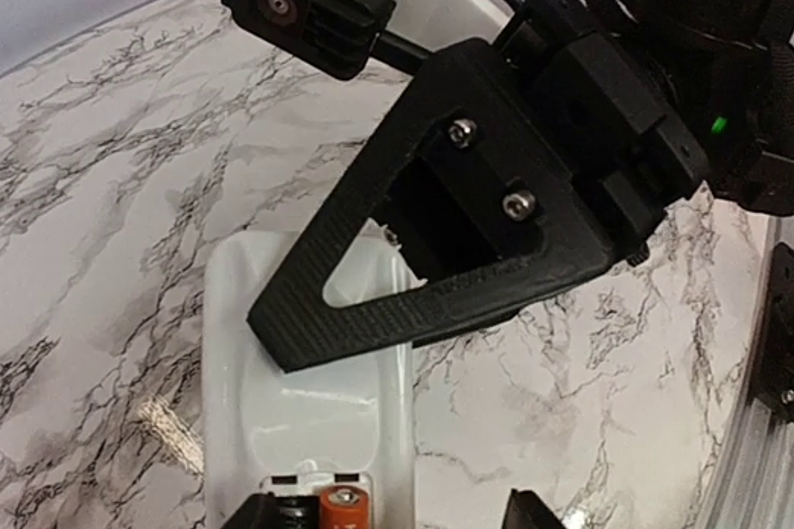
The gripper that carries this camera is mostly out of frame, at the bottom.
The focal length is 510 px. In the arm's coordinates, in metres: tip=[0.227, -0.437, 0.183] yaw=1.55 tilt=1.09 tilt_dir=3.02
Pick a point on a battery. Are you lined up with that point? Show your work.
Battery: pixel (344, 506)
Spot straight below the gripper: (382, 526)
Gap right in the image ≈ -0.009 m
Gap up in the image ≈ 0.004 m
Image right, in the arm's axes = (cos(yaw), sin(yaw)) = (cos(1.55), sin(1.55)) = (0.021, 1.000)
Image up, in the arm's axes = (-sin(yaw), cos(yaw)) = (-1.000, 0.021)
Move = gap right × image right + gap up × image up = -0.009 × (0.021, 1.000) + 0.004 × (-1.000, 0.021) = (-0.004, -0.009) m
Target = tip + move = (0.227, -0.437) + (-0.004, -0.009) = (0.223, -0.446) m
Length of the move = √((-0.004)² + (-0.009)²) = 0.010 m
Lined up (within 0.02 m)? 0.010 < 0.02, so yes
